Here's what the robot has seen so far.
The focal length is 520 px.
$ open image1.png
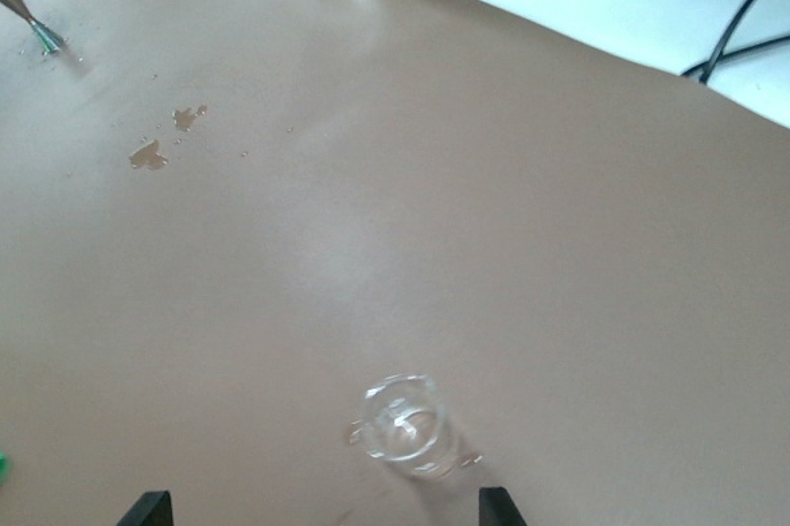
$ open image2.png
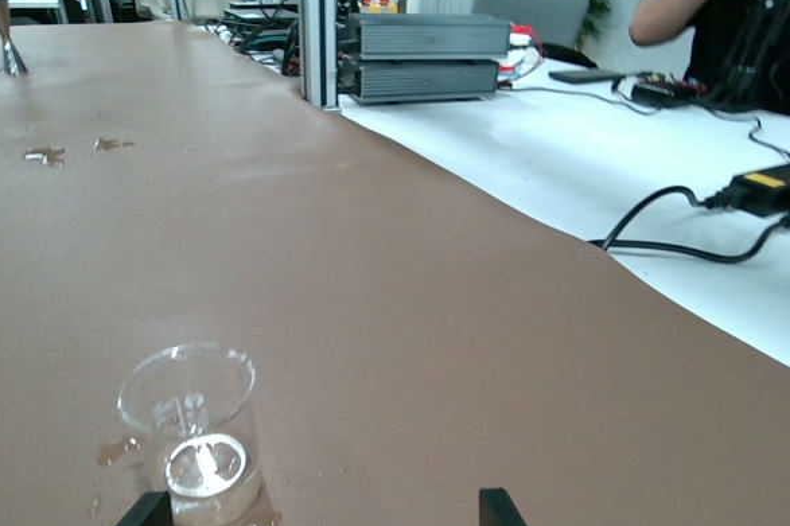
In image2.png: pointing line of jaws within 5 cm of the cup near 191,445 nope
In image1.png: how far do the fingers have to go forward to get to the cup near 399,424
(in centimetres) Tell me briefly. 18.2 cm from the fingertips.
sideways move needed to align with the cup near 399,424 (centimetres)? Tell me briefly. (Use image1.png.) 3.7 cm to the right, roughly.
